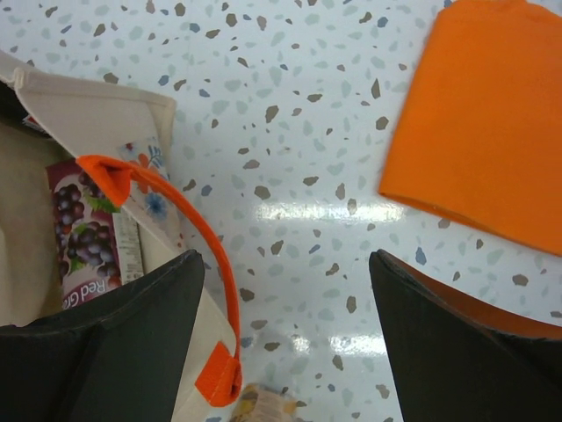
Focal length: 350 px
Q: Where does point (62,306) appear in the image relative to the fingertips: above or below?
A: In the image, point (62,306) is below the fingertips.
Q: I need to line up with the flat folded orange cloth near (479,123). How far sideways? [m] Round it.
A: Roughly 0.23 m to the right.
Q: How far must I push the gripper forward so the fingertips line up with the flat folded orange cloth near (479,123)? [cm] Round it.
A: About 26 cm, forward only.
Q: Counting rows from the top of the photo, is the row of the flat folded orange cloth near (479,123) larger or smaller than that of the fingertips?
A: The row number is smaller for the flat folded orange cloth near (479,123).
